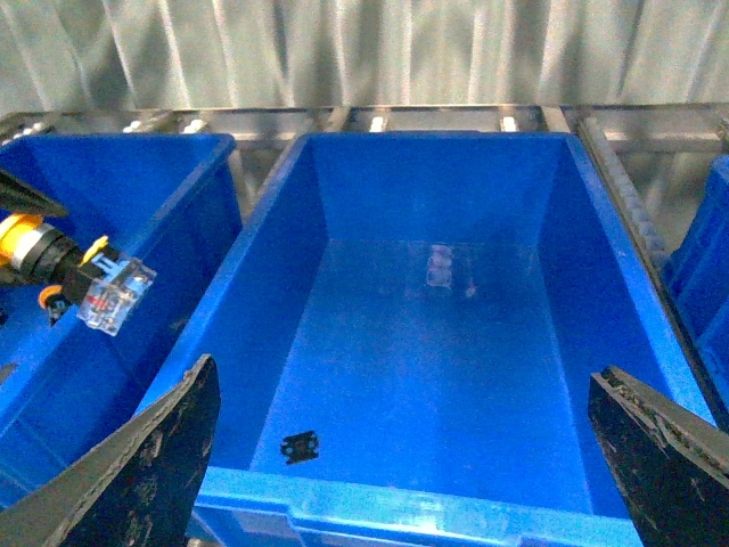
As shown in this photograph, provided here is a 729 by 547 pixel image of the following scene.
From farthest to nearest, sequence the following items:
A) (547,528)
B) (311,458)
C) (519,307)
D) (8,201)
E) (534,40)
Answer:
(534,40) > (519,307) > (311,458) > (8,201) > (547,528)

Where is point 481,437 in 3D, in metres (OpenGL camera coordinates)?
(0.116, -0.158, -0.451)

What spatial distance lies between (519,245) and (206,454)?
25.58 inches

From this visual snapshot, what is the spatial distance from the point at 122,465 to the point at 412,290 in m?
0.567

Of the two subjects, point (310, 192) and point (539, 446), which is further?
point (310, 192)

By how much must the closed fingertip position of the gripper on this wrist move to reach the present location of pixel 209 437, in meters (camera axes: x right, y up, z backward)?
(-0.040, -0.011, 0.006)

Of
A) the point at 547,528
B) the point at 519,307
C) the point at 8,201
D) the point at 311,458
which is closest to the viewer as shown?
the point at 547,528

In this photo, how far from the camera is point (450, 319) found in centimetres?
58.0

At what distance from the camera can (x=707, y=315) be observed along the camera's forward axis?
1.582 feet

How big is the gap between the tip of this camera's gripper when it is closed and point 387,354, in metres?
0.444

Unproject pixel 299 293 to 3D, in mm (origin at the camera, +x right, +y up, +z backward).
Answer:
(-85, -19, -588)

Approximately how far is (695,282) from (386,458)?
1.295 feet

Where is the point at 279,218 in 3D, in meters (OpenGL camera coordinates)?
(-0.097, 0.069, -0.518)

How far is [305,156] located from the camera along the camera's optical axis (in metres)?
0.610

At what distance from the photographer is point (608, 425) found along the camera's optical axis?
9.3cm

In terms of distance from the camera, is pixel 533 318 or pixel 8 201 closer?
pixel 8 201

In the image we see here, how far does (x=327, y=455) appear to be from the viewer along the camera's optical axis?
0.437 metres

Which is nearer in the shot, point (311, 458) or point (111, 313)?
point (111, 313)

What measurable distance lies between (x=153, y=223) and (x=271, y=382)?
8.10 inches

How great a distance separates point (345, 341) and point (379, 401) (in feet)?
0.321

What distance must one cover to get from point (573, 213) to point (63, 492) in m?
0.540

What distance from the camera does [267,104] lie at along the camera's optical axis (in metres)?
1.064

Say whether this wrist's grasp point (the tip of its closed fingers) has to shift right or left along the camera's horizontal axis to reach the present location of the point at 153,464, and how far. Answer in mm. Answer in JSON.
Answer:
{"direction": "left", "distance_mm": 43}

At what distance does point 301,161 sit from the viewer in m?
0.591

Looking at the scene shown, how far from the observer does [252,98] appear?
105.9 centimetres

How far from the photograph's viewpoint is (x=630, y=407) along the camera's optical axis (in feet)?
0.279

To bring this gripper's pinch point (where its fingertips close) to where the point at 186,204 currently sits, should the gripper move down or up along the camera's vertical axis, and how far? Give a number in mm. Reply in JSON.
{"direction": "up", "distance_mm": 106}
